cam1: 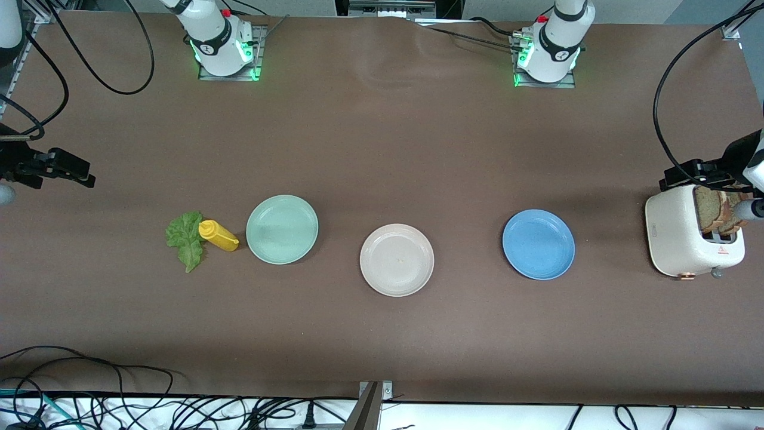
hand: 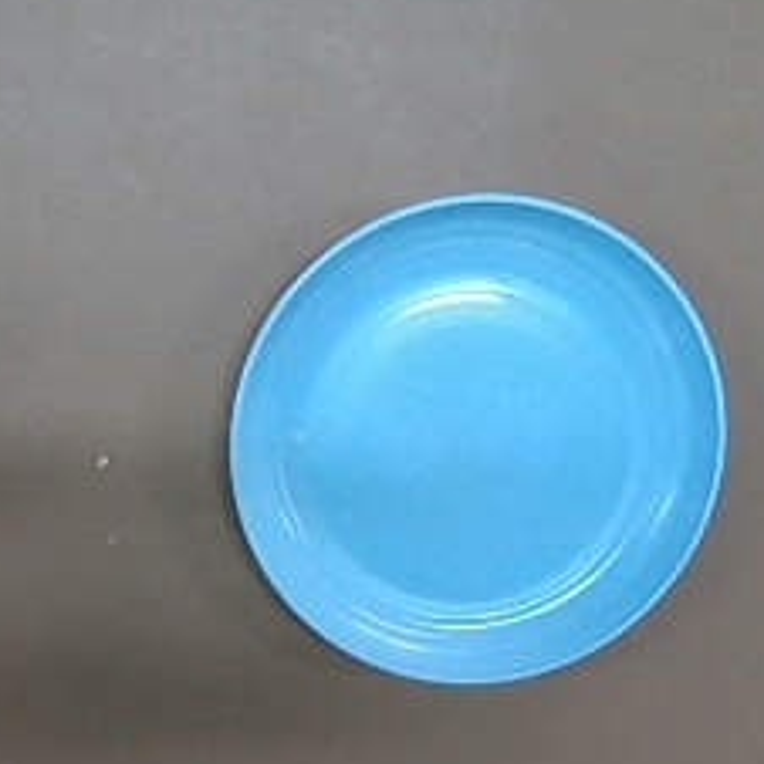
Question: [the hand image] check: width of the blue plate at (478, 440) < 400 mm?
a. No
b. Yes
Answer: b.

